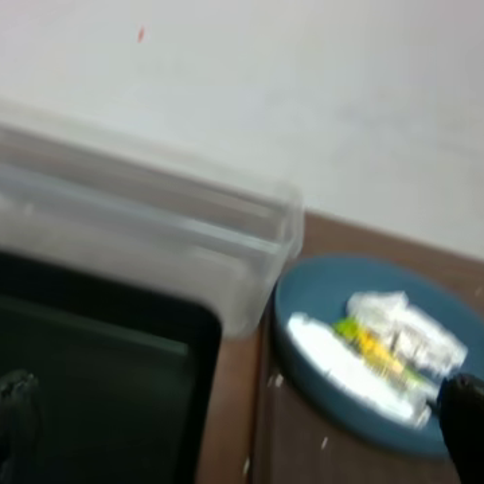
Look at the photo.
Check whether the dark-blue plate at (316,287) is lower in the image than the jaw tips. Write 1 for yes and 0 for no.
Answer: 0
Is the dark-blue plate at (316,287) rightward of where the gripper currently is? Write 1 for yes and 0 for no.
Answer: 1
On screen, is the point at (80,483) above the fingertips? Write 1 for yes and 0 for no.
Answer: 0
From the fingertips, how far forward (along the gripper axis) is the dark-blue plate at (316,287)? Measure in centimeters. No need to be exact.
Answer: 28 centimeters
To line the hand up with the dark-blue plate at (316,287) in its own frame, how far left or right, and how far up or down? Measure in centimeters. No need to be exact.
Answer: right: 7 centimeters, down: 14 centimeters
